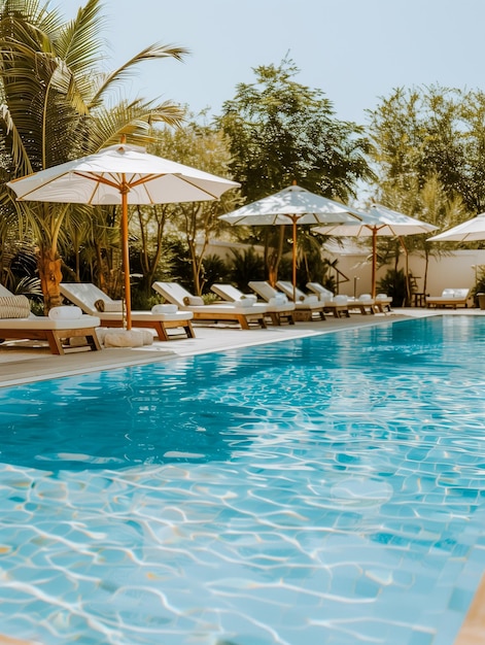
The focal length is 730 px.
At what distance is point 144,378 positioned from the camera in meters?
8.17

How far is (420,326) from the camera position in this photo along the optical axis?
16766mm

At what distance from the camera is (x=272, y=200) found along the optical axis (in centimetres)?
1648

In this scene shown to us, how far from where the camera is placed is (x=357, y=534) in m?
3.34

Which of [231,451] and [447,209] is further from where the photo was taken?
[447,209]

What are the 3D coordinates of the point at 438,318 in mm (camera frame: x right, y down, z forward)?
(5251, -97, 19547)

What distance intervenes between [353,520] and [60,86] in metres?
10.8

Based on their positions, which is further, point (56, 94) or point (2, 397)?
point (56, 94)

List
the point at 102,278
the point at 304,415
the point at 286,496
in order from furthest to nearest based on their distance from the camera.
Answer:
1. the point at 102,278
2. the point at 304,415
3. the point at 286,496

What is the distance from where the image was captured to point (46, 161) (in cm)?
1248

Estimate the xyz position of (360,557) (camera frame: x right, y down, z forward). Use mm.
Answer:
(499, 992, 3070)

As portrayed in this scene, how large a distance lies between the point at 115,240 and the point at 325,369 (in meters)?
9.06

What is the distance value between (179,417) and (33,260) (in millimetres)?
12687

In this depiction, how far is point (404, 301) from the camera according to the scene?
26.6m

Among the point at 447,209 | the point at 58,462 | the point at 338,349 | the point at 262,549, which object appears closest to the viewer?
the point at 262,549

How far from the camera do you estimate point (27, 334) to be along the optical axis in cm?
1012

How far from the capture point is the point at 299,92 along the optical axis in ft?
78.2

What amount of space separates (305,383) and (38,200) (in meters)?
5.38

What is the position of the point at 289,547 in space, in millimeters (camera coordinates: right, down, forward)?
(208, 990, 3205)

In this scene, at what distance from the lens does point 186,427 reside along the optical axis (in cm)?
564

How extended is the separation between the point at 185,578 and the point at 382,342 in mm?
10137

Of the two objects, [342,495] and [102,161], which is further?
[102,161]

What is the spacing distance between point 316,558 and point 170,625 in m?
0.79
